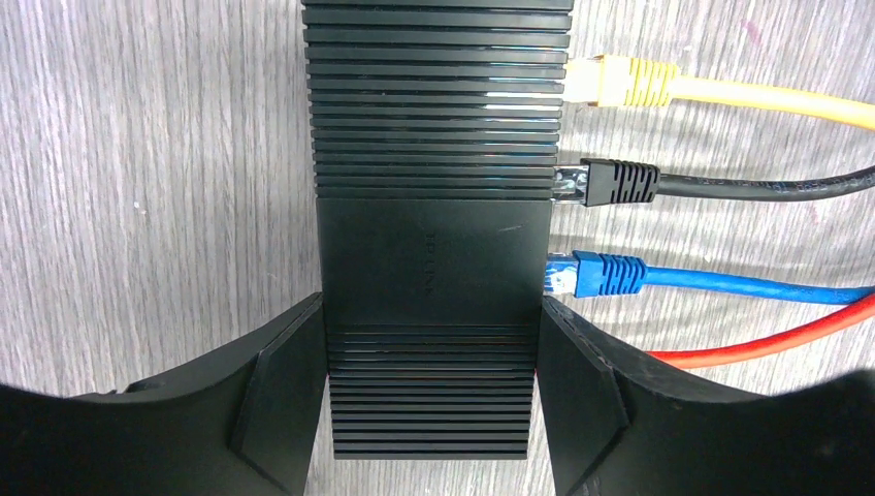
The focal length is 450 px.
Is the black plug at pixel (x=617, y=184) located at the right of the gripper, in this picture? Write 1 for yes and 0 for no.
1
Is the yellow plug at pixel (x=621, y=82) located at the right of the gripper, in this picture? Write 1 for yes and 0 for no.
1
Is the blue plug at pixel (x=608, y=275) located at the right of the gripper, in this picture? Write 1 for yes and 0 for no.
1
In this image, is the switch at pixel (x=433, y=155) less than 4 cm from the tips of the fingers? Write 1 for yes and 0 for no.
0
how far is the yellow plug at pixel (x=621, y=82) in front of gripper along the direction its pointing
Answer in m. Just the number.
0.030
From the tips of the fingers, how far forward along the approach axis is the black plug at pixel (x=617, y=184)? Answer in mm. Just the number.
16
